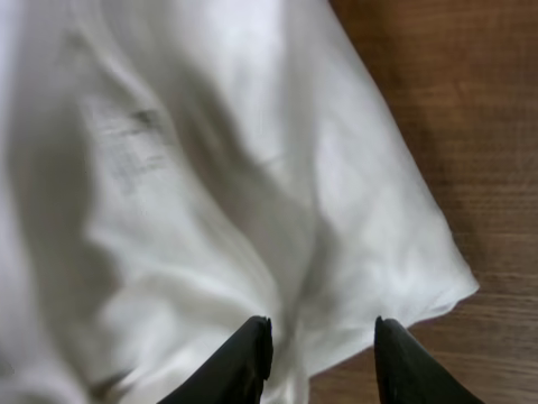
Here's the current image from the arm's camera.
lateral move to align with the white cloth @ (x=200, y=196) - 50 mm left
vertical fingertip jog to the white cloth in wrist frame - 12 mm up
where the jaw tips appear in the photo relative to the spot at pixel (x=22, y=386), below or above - above
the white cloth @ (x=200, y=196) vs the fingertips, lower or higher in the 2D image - higher
